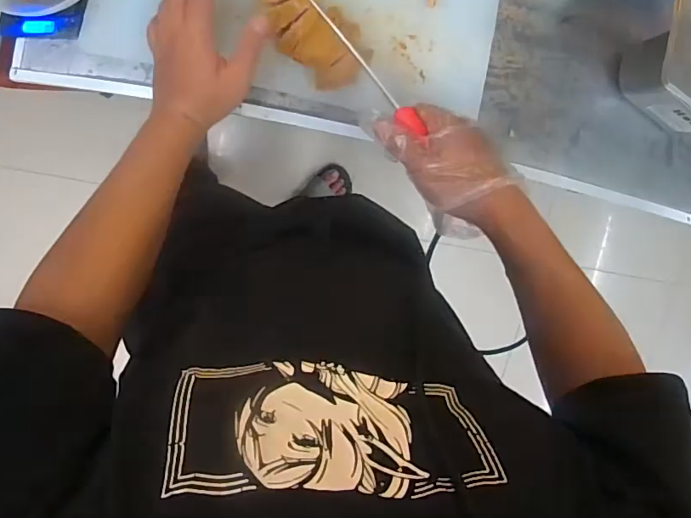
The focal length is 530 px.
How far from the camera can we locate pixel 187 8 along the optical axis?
0.409 meters

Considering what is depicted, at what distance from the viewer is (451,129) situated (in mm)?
436

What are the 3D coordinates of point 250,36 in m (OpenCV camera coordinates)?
(-0.078, -0.192, 0.419)

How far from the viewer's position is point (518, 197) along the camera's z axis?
0.424 metres

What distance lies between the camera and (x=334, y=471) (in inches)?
8.96

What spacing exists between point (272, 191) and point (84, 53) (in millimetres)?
906

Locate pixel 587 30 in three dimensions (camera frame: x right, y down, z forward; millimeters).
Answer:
(298, -252, 529)

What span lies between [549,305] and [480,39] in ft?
0.941

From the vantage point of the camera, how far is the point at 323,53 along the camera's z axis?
19.56 inches

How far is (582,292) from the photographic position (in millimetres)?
411

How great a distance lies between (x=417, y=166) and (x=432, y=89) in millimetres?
129

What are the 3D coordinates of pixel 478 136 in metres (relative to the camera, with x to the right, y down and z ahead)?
(0.117, -0.101, 0.432)

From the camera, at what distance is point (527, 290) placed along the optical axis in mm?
428

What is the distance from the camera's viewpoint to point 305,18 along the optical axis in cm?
48.5

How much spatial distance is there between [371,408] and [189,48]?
0.328 meters

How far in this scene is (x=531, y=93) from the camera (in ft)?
1.778
